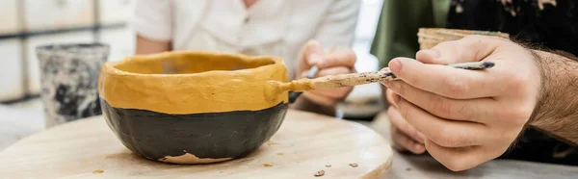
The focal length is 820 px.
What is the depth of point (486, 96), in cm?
63.0
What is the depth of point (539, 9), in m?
0.865
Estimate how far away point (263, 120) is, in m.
0.690
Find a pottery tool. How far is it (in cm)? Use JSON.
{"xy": [355, 79], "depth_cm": 62.6}
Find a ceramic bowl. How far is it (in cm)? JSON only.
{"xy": [193, 105], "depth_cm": 65.8}
